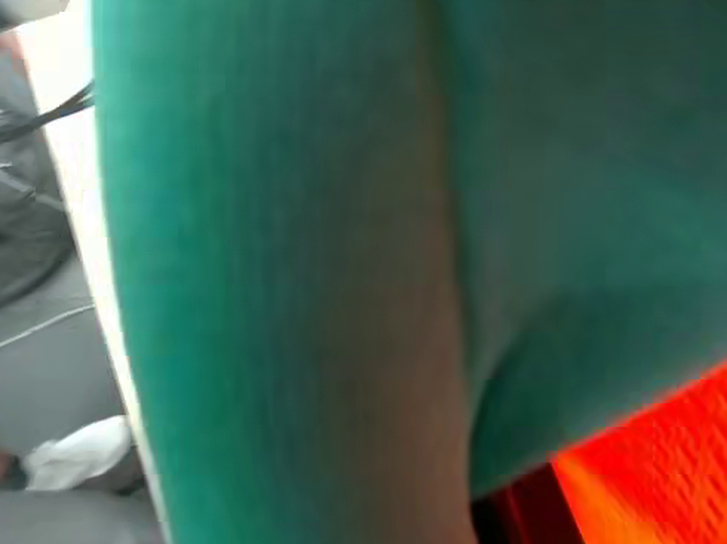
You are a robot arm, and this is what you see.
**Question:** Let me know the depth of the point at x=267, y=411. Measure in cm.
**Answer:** about 5.1 cm

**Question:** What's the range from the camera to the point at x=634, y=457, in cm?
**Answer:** about 18.1 cm

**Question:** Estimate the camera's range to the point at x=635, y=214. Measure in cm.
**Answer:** about 6.6 cm

